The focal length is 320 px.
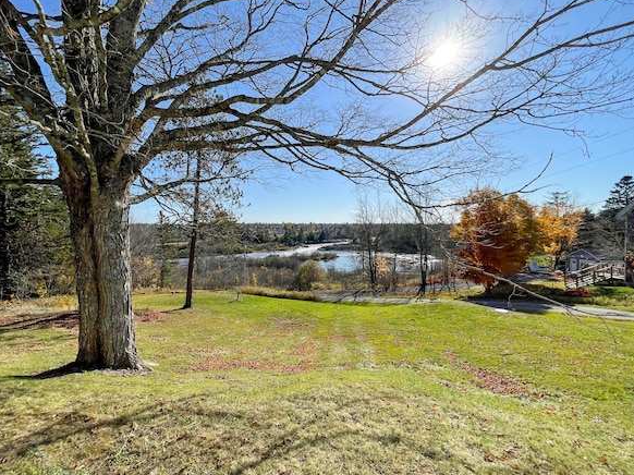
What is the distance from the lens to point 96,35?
2.88 meters

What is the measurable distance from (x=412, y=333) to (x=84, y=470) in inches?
447

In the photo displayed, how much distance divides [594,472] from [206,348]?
882 cm

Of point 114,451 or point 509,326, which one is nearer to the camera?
point 114,451

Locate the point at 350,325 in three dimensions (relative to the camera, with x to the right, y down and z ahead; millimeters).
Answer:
(1492, 3951, 14758)

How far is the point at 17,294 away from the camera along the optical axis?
1490 centimetres

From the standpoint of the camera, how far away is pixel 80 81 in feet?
10.4

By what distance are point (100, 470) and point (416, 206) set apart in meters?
3.64

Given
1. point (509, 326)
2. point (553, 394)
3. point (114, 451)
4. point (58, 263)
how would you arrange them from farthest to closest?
1. point (58, 263)
2. point (509, 326)
3. point (553, 394)
4. point (114, 451)

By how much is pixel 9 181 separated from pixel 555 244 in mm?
29253

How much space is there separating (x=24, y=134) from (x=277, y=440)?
4574 millimetres

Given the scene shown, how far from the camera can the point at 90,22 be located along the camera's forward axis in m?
2.30

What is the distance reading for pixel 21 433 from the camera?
8.01 ft

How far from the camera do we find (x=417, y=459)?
2.49 m

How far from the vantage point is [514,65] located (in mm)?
2660

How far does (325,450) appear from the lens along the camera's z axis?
8.16 feet

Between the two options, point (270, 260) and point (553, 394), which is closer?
point (553, 394)

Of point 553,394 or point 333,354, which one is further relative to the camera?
point 333,354

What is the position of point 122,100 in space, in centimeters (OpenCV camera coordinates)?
(-231, -162, 377)

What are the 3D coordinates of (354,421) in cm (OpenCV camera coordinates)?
(34, 165, 297)

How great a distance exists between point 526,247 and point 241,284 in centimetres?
2647

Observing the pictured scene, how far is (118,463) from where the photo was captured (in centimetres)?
221

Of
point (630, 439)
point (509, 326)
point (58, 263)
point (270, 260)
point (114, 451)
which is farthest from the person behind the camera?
point (270, 260)
